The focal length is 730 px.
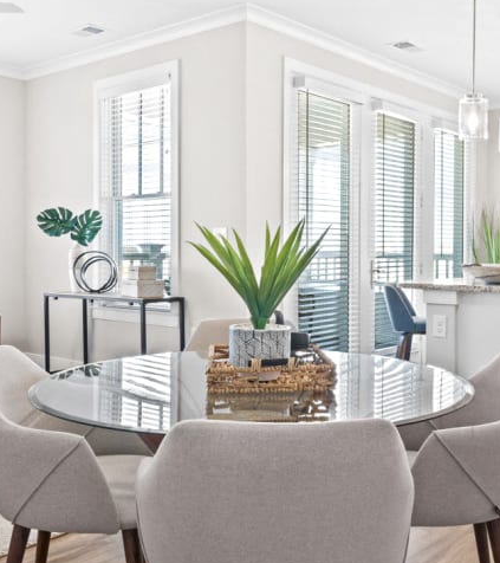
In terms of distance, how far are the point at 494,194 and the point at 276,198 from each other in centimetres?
363

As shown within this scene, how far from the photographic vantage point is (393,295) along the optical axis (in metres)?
5.20

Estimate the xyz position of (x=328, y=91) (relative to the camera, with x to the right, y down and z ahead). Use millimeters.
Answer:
(584, -1419, 5427)

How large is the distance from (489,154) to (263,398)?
651 cm

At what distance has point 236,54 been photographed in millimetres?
4781

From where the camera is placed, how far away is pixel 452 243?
282 inches

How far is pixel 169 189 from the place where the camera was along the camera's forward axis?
17.5ft

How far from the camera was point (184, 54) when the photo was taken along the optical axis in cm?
513

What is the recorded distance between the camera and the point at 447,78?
670 cm

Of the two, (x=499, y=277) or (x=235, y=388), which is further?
(x=499, y=277)

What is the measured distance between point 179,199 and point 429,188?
2680mm

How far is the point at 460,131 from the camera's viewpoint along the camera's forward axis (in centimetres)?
383

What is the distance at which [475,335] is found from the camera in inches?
158

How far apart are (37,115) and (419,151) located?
339 cm

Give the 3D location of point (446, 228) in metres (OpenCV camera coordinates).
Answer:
(1.91, -0.51, 7.05)

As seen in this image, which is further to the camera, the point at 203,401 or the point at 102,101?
the point at 102,101

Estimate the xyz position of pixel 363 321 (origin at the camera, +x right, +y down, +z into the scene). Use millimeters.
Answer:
(923, 318, 5935)

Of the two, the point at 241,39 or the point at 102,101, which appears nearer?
the point at 241,39

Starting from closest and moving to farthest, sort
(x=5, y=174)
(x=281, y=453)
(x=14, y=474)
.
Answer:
(x=281, y=453), (x=14, y=474), (x=5, y=174)

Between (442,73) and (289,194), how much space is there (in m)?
2.40

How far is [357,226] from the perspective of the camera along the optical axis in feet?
19.1

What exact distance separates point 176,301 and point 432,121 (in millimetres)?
3169

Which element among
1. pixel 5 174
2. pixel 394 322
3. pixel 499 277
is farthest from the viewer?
pixel 5 174
